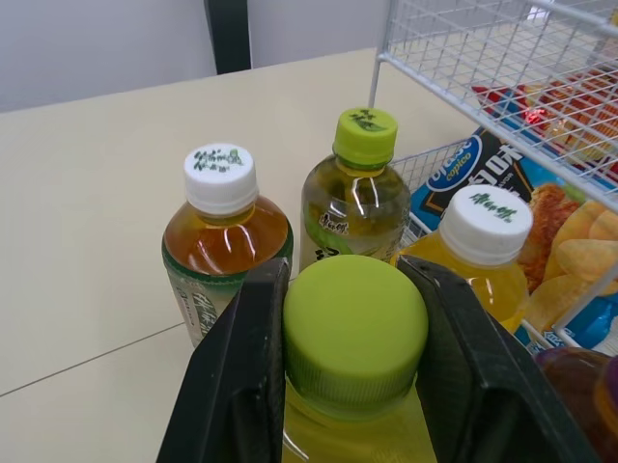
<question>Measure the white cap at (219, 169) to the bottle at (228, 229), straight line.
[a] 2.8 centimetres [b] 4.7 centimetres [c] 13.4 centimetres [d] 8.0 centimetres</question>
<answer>[a]</answer>
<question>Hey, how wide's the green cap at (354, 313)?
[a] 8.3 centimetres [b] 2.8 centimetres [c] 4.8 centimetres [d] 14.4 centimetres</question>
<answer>[b]</answer>
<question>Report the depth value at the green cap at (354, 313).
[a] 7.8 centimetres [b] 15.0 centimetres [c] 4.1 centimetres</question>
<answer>[a]</answer>
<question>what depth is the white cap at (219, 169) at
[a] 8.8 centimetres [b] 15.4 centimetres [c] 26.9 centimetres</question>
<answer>[b]</answer>
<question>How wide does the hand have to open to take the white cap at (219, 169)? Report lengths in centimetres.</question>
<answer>2.8 centimetres</answer>
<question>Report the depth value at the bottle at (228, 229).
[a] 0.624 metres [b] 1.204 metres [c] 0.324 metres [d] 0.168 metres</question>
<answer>[d]</answer>
